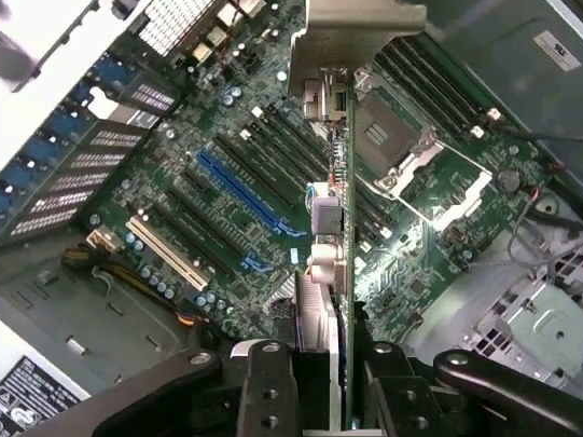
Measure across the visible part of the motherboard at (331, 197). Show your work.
True size ≈ 29.7 cm
Opposite edges: (182, 71), (442, 291)
Size in the image = √((442 - 182)² + (291 - 71)²) = 341 px
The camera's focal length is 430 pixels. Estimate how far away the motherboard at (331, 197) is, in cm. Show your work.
Distance from the camera = focal length · true size / size in the image = 430 · 29.7 / 341 = 37.5 cm
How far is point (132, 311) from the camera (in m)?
0.333
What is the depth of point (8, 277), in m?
0.259
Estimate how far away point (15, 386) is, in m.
0.230
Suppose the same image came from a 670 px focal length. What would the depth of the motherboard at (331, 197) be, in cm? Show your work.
Distance from the camera = focal length · true size / size in the image = 670 · 29.7 / 341 = 58.4 cm
